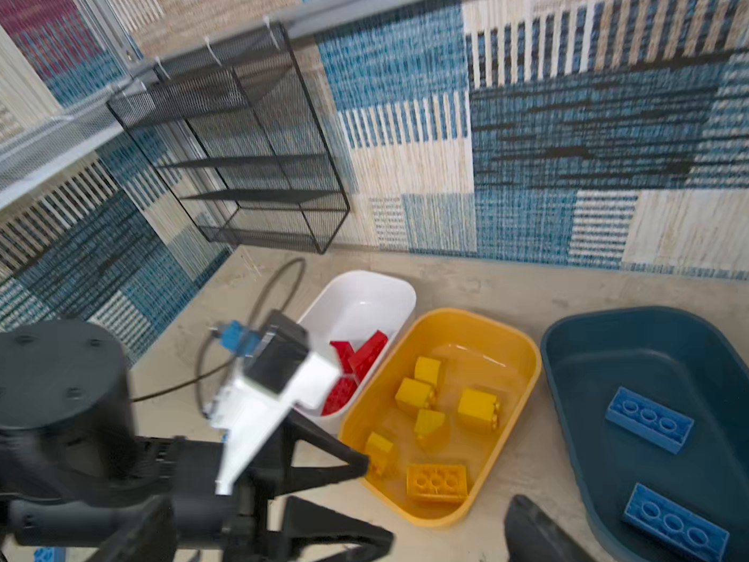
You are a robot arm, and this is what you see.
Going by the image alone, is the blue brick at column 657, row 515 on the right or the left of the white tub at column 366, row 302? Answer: right
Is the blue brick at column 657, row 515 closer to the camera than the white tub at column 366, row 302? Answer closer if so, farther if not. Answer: closer
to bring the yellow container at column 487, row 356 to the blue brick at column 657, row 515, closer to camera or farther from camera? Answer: closer
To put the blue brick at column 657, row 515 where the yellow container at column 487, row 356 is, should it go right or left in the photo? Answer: left
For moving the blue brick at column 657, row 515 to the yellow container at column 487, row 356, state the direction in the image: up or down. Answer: up
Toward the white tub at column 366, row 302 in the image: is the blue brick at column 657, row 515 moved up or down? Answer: up
